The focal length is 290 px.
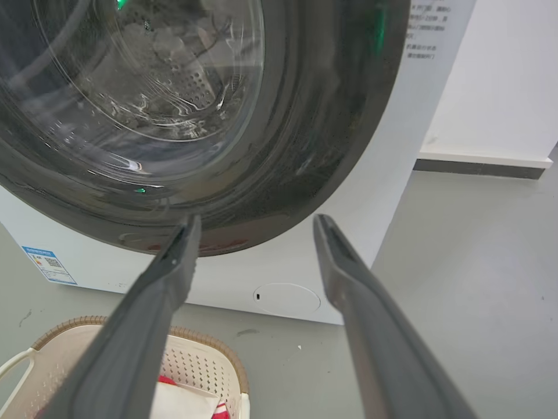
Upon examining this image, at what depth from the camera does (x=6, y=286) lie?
0.59 m

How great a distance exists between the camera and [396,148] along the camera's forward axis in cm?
29.4

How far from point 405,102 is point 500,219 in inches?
30.15

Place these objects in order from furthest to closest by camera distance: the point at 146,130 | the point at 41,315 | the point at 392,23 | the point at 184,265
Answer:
the point at 41,315, the point at 146,130, the point at 392,23, the point at 184,265

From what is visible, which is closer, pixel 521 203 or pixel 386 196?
pixel 386 196

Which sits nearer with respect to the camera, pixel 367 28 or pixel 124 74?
pixel 367 28

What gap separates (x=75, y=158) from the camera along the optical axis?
33.3cm

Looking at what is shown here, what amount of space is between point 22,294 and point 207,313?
42.8cm

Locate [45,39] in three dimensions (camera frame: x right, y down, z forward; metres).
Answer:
(-0.254, -0.186, 0.278)

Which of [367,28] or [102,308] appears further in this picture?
[102,308]

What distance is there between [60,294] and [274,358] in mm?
481

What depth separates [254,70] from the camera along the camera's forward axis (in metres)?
0.25

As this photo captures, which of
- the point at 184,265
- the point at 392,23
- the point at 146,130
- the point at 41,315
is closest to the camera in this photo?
the point at 184,265

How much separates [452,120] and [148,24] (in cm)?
87.7

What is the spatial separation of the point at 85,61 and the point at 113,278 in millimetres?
391

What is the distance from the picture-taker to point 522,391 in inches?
19.65

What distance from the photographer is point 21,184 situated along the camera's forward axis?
33.3cm

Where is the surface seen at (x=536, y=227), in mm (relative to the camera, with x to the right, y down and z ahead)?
(686, 49, 809)

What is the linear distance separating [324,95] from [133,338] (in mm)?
214

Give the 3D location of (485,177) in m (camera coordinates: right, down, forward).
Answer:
(0.669, -0.106, 0.986)

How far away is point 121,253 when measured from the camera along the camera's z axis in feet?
1.52

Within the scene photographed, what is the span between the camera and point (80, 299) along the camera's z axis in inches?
22.62

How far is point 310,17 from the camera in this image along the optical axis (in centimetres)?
20.0
